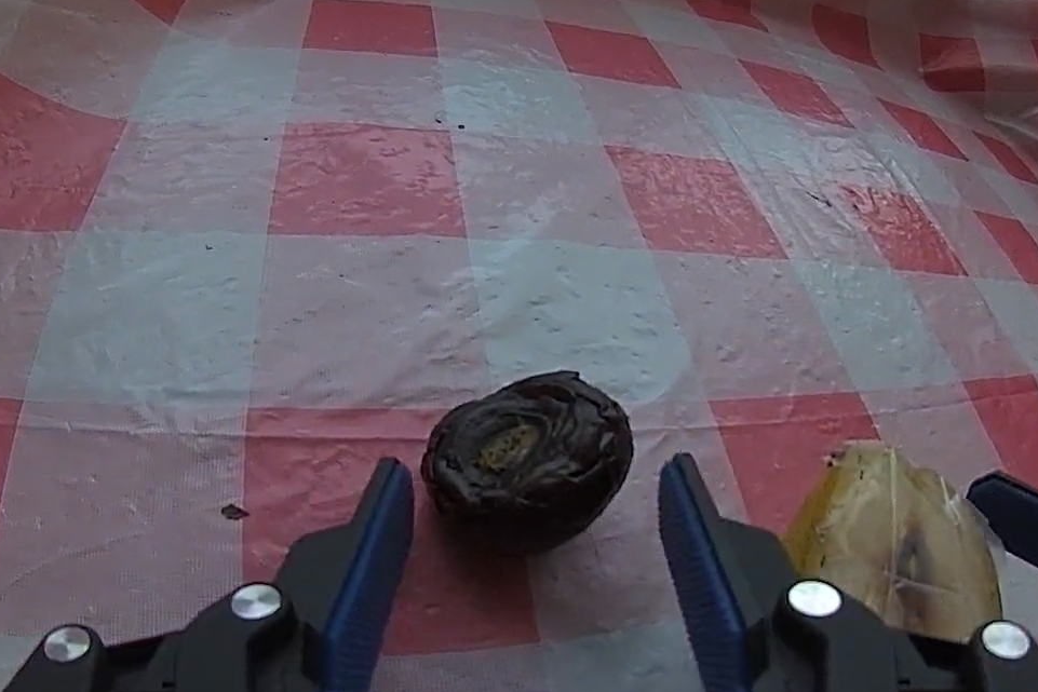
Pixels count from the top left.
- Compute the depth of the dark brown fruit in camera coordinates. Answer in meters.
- ~0.116 m
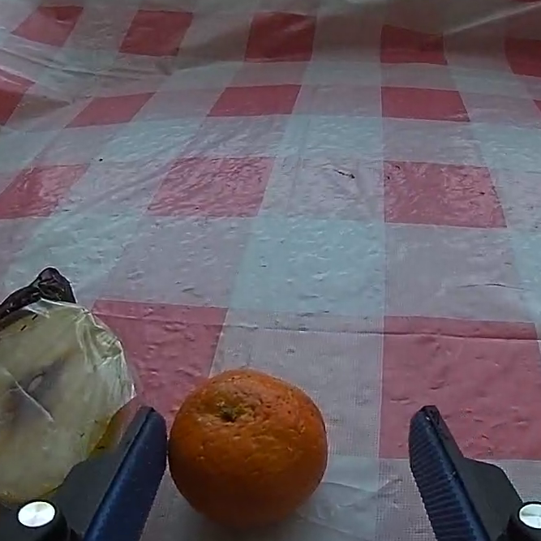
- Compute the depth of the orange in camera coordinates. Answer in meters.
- ~0.111 m
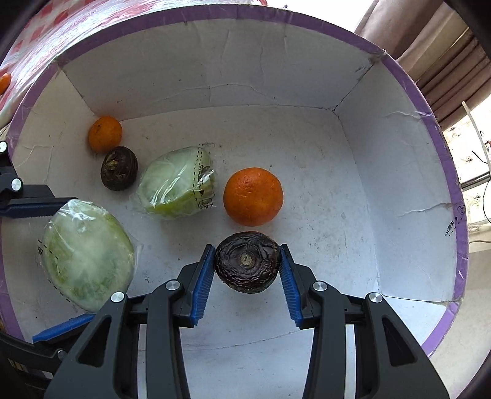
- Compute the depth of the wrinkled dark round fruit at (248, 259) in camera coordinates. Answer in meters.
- ~0.105 m
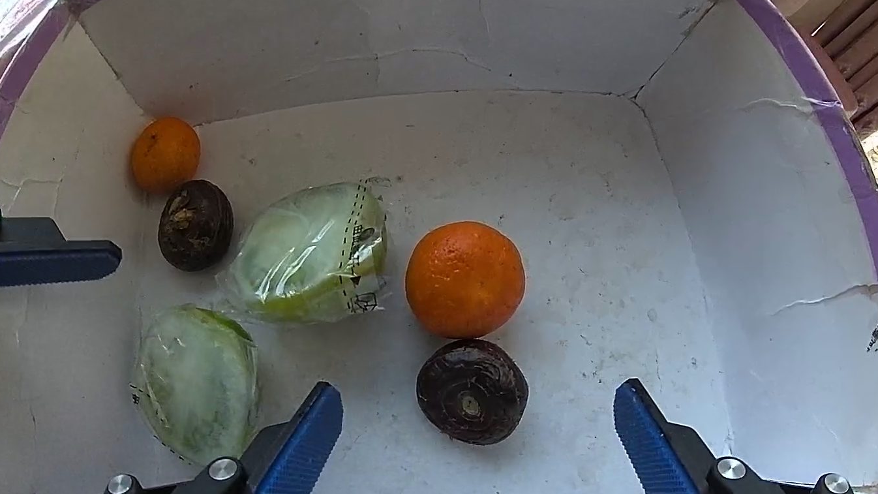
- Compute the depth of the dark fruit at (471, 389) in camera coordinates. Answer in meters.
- ~0.138 m
